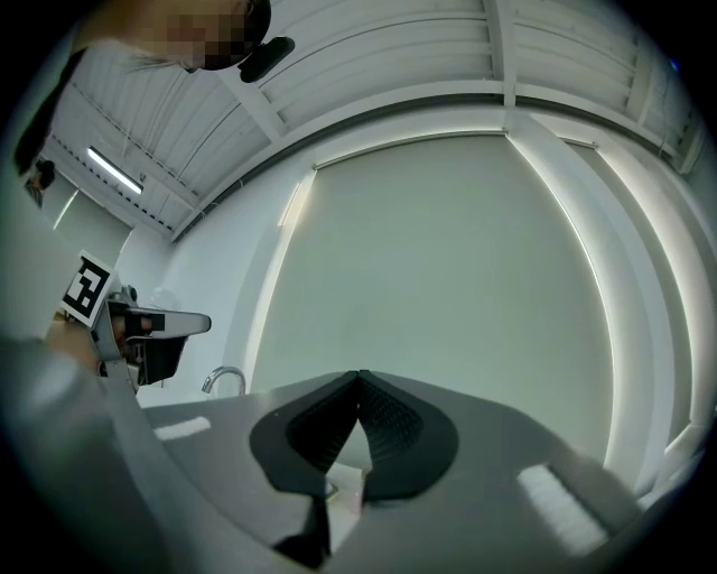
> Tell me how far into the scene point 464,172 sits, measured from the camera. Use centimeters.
74.4 centimeters.
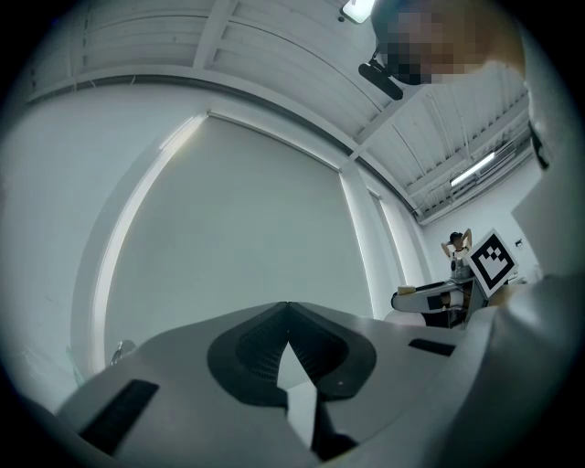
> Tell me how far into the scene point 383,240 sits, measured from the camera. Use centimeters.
109.0 centimeters.
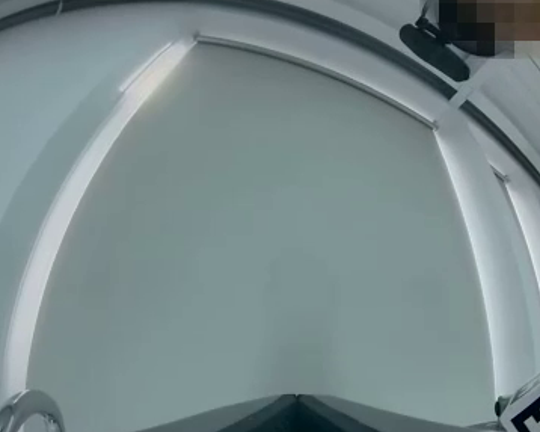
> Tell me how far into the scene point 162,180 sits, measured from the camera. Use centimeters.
62.5 centimeters.
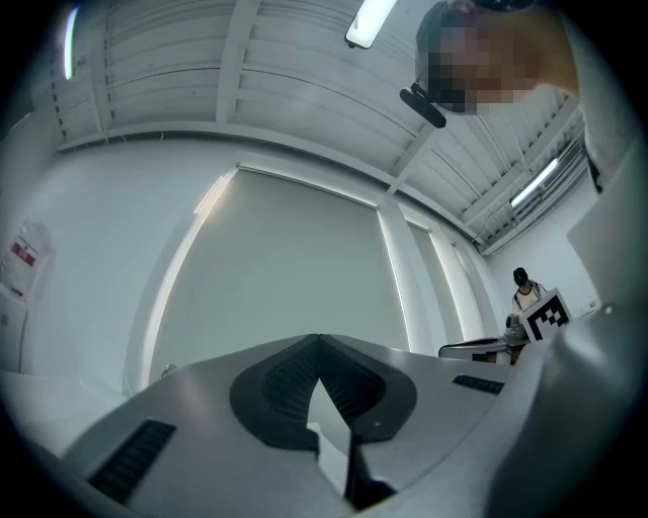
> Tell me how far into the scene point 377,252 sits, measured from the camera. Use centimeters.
133.4 centimeters.
